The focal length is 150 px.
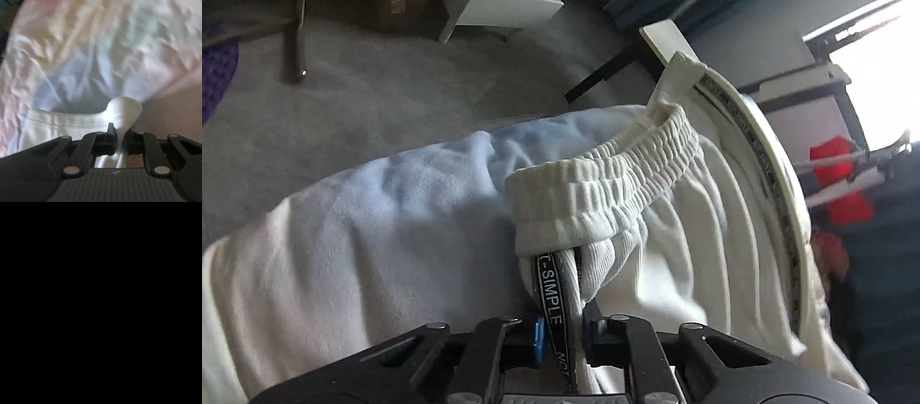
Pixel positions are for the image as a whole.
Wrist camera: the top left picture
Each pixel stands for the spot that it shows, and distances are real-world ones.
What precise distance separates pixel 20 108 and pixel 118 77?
0.250m

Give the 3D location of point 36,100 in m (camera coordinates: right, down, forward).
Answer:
(-0.137, 0.000, 0.307)

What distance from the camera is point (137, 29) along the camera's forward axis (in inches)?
9.11

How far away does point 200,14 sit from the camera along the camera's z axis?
17.8cm

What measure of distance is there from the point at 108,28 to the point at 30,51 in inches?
9.42

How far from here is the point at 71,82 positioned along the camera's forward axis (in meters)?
0.267

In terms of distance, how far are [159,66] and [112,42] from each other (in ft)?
0.316

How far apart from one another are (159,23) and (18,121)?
0.359m

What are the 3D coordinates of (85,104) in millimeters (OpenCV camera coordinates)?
(-23, 5, 234)

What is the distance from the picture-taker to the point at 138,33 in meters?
0.228

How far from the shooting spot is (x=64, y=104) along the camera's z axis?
258 mm

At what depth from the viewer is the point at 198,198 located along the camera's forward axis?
1.44 inches

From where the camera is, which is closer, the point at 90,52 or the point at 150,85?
the point at 150,85

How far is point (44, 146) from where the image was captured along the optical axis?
8.1 cm

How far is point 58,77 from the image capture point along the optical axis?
0.954 ft

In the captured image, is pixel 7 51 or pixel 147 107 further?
pixel 7 51

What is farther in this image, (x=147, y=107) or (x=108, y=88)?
(x=108, y=88)

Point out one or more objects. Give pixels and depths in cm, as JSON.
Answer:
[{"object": "wrinkled pale sheet", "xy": [135, 43], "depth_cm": 22.6}]
